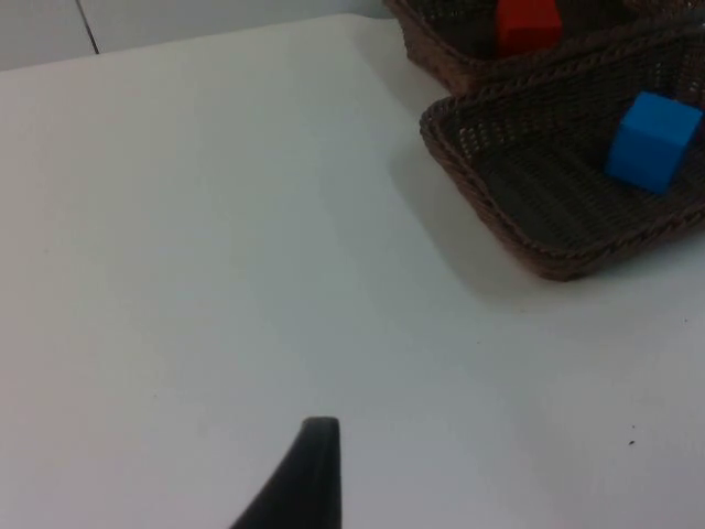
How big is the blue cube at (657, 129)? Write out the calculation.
Real size ≈ 6.9 cm
Endpoints: (634, 184), (670, 99)
Size in the image = √((670 - 634)² + (184 - 99)²) = 92 px
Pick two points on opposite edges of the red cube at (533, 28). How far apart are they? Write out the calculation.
Real size ≈ 5.5 cm
Endpoints: (497, 28), (561, 28)
Size in the image = 561 - 497 = 64 px
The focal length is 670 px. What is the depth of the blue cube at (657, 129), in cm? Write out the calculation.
Depth = focal length × real size / size in the image = 670 × 6.9 / 92 = 50.2 cm
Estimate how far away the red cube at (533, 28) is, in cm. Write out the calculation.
Depth = focal length × real size / size in the image = 670 × 5.5 / 64 = 57.6 cm
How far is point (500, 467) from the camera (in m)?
0.411
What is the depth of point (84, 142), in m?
0.626
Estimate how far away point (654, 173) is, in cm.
52.3
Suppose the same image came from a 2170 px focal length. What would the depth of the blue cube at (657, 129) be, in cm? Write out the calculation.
Depth = focal length × real size / size in the image = 2170 × 6.9 / 92 = 162.8 cm
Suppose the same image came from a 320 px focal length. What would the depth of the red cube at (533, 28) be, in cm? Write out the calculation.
Depth = focal length × real size / size in the image = 320 × 5.5 / 64 = 27.5 cm
